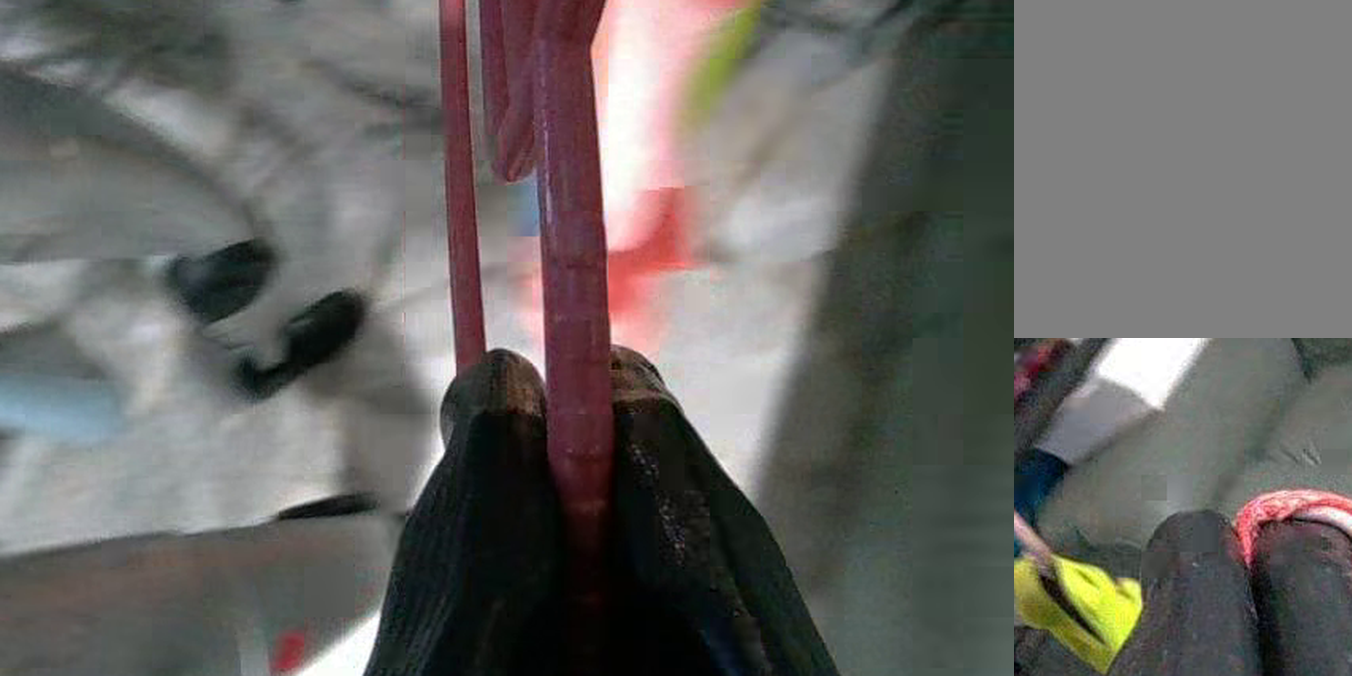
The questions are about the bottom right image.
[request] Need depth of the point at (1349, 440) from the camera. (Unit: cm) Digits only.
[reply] 87.5
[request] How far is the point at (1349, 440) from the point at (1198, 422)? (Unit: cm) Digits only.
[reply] 23.6
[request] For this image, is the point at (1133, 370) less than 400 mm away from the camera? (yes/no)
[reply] No
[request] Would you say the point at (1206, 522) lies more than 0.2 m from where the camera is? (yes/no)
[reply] No
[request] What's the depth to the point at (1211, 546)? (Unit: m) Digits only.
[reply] 0.081
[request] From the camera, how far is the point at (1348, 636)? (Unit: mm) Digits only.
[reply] 65
